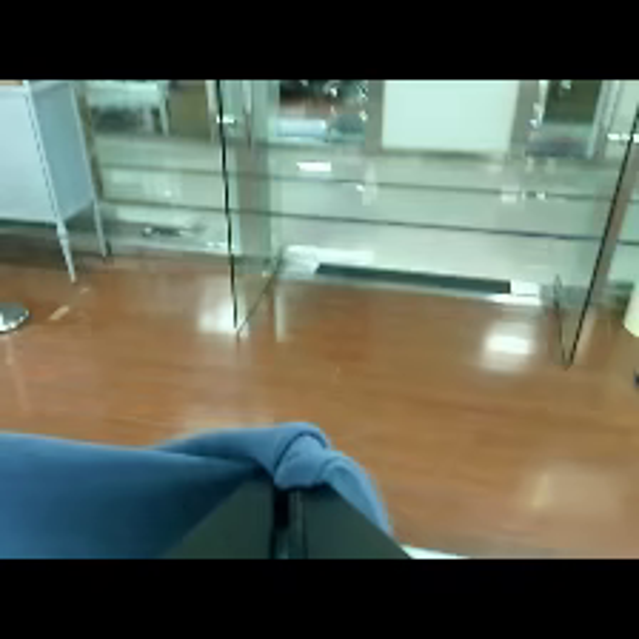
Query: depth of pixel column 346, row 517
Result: ~15.3 centimetres
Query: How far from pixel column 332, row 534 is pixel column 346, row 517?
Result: ~1.1 centimetres
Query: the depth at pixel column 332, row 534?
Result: ~14.3 centimetres
